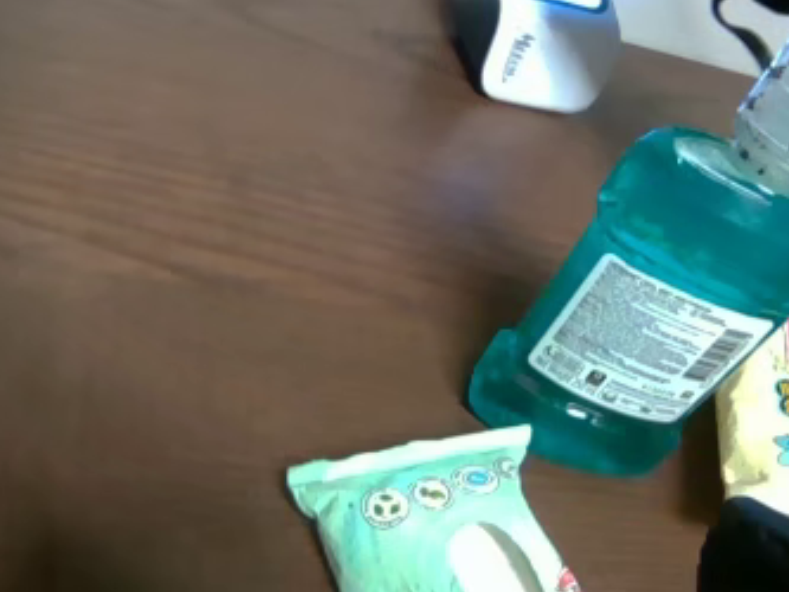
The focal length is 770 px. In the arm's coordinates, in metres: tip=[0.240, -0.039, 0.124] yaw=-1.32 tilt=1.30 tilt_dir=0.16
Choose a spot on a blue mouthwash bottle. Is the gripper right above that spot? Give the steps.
Blue mouthwash bottle: pixel (719, 245)
Where the gripper would land: below the image
Error right in the image ≈ 0.124 m
Error up in the image ≈ 0.122 m
Image right, in the arm's axes = (cos(yaw), sin(yaw)) = (cos(-1.32), sin(-1.32)) = (0.248, -0.969)
Image up, in the arm's axes = (-sin(yaw), cos(yaw)) = (0.969, 0.248)
Move = error right * image right + error up * image up = 0.124 * (0.248, -0.969) + 0.122 * (0.969, 0.248) = (0.149, -0.090) m
Target = tip + move = (0.240, -0.039) + (0.149, -0.090) = (0.389, -0.129) m
Length of the move = sqrt(0.149^2 + (-0.090)^2) = 0.174 m
Lined up (within 0.02 m)? 0.174 >= 0.02, so no
